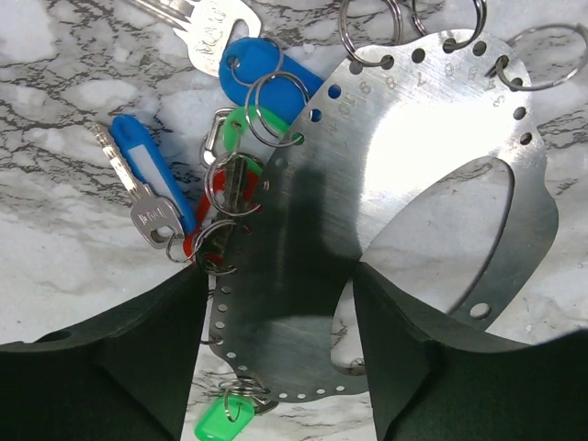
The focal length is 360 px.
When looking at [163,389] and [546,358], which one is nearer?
[546,358]

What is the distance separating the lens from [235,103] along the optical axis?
12.4cm

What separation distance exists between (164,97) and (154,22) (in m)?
0.023

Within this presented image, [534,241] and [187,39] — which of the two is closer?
[187,39]

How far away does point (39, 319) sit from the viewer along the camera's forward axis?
6.88 inches

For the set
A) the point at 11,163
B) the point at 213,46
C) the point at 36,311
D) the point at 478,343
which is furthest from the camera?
the point at 36,311

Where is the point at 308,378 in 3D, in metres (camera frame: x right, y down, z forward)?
(0.005, 0.074, 0.174)

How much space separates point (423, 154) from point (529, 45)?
0.045 metres

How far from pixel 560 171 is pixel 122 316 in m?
0.150

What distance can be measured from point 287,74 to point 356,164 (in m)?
0.038

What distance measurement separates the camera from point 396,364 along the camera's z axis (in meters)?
0.087

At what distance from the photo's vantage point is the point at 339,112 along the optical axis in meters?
0.119

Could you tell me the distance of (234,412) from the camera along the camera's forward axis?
189mm

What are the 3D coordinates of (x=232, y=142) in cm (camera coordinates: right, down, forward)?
(-2.3, -2.9, 12.8)

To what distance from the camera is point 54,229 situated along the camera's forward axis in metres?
0.152

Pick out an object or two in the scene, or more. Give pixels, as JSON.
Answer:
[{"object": "crescent-shaped brushed-steel keyring", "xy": [432, 165]}]

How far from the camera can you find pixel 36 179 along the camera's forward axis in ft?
0.467

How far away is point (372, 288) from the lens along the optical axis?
0.115m
